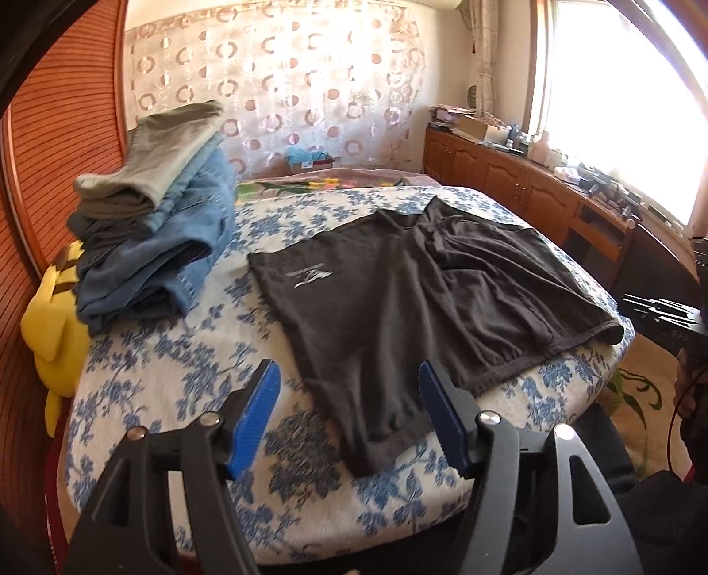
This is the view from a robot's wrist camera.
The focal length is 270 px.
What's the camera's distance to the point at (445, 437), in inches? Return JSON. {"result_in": 3.0}
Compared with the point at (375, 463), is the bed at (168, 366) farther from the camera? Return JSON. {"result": true}
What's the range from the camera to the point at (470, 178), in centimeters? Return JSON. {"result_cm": 166.7}
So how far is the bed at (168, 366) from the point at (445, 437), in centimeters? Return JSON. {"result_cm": 21.5}
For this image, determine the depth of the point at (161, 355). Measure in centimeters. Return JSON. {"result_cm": 19.1}
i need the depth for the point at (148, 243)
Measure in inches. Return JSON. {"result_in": 6.6}
